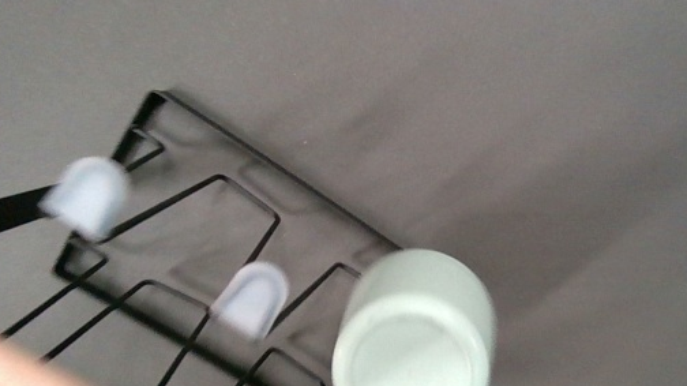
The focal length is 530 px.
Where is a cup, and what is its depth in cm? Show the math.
Location: (413, 352)
Opposite edges: (339, 337), (491, 363)
Span in pixels = sqrt((491 - 339)^2 + (363 - 337)^2) = 154 px
Actual span: about 5.3 cm
Distance from the camera = focal length * actual span / span in pixels = 530 * 5.3 / 154 = 18.2 cm
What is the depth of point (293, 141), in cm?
31.5
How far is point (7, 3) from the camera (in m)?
0.285
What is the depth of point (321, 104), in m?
0.311
